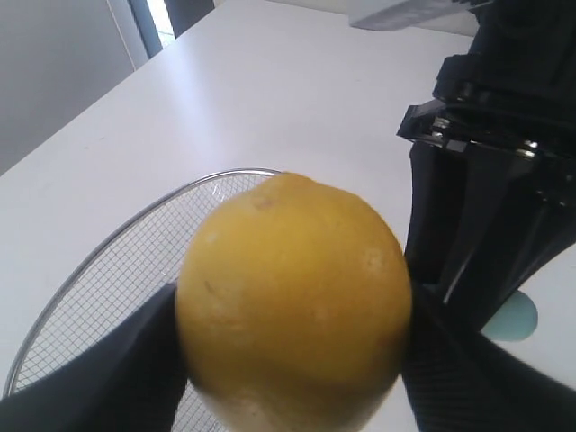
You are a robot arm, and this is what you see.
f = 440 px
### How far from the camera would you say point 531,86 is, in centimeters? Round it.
14 centimeters.

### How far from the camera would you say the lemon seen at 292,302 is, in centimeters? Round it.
9 centimeters.

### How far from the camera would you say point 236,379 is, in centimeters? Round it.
9 centimeters.

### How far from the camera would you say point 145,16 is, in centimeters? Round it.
105 centimeters.

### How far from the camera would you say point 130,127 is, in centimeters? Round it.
66 centimeters.

